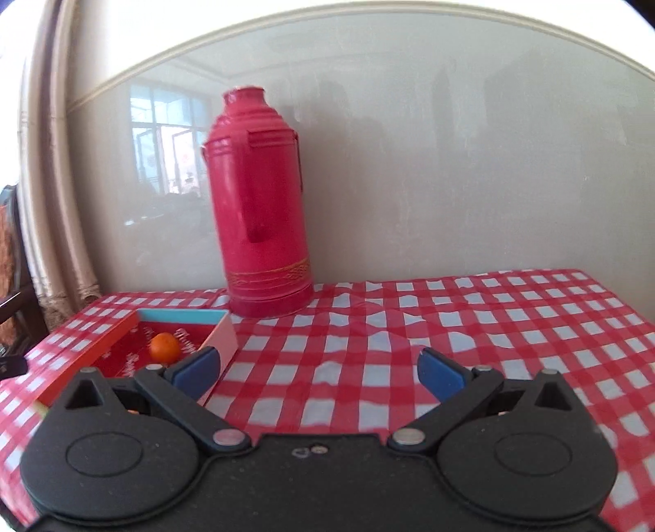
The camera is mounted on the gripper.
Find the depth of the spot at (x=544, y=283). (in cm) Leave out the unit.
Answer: 45.8
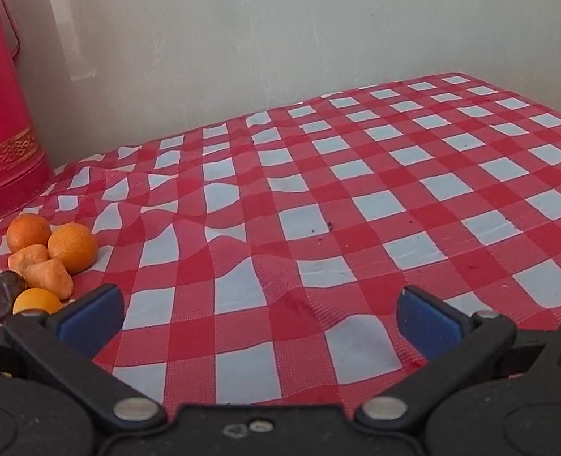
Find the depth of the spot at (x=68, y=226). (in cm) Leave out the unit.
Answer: 28.3
